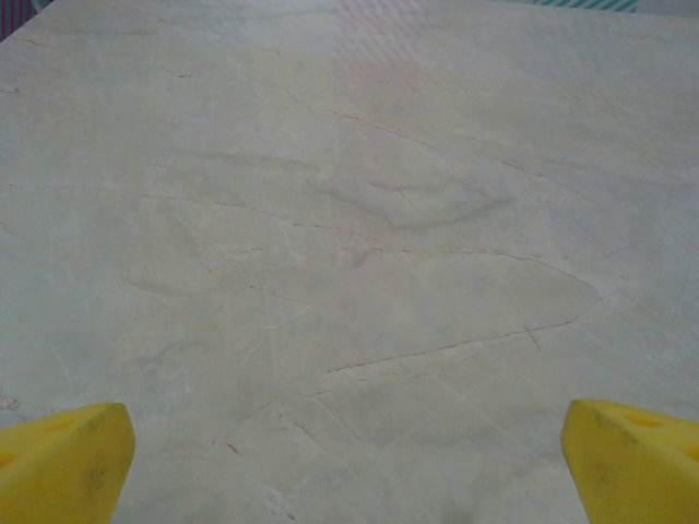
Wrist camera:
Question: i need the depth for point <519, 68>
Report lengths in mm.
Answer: Depth: 288 mm.

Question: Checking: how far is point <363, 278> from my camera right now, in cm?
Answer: Estimated at 17.9 cm.

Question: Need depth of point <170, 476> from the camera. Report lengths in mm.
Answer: It's roughly 132 mm from the lens.

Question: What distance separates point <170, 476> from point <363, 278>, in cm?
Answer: Around 9.8 cm, point to point.

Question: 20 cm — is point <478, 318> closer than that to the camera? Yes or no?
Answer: Yes

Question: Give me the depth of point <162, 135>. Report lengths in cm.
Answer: Approximately 23.2 cm.

